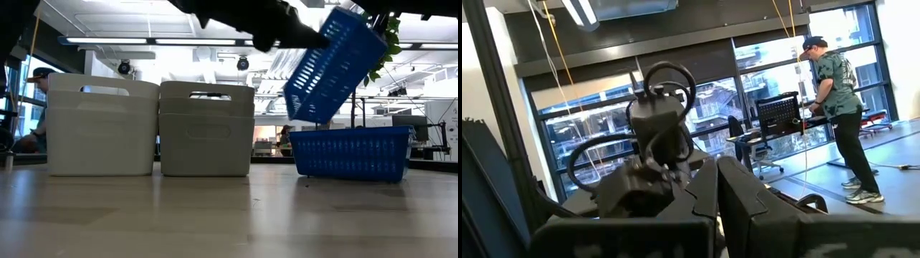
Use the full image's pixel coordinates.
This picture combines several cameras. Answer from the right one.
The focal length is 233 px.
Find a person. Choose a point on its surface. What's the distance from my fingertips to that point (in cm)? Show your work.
Where the fingertips would meet: at (718, 168), depth ≈ 10.9 cm
Person: at (838, 107), depth ≈ 237.5 cm
Ahead = object depth - fingertip depth = 237.5 - 10.9 = 226.6 cm
Right of the fingertips ≈ 145.6 cm
Down from the fingertips ≈ -23.3 cm
Total distance = sqrt(ahead^2 + right^2 + down^2) = sqrt(226.6^2 + 145.6^2 + (-23.3)^2) = 270.4 cm
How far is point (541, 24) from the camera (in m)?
3.204
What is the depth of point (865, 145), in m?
3.631
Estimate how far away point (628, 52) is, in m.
3.408
